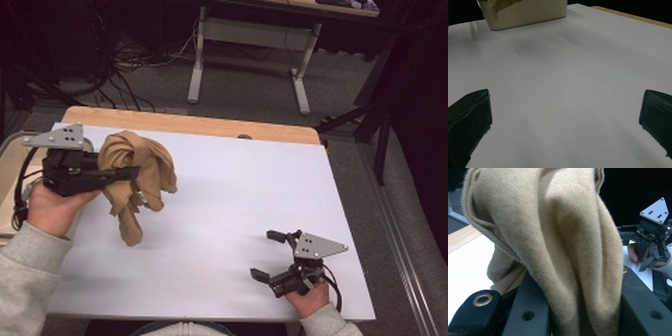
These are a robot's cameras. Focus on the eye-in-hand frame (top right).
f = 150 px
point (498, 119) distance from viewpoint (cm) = 17.4
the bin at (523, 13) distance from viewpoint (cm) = 41.6
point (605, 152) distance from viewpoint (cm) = 14.3
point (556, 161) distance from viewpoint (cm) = 13.6
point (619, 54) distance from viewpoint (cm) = 28.9
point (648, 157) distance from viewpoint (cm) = 13.9
